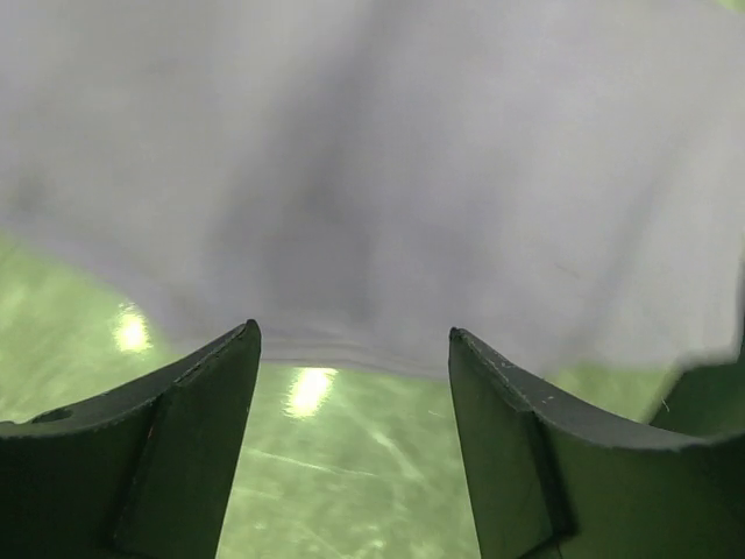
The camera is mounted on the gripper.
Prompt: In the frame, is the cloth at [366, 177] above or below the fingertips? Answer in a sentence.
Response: In the frame, the cloth at [366, 177] is above the fingertips.

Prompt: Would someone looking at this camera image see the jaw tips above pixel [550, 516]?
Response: Yes.

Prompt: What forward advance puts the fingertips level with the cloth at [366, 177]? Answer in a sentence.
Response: The cloth at [366, 177] lies ahead of the gripper tips, along the gripper axis, by 3.8 in.

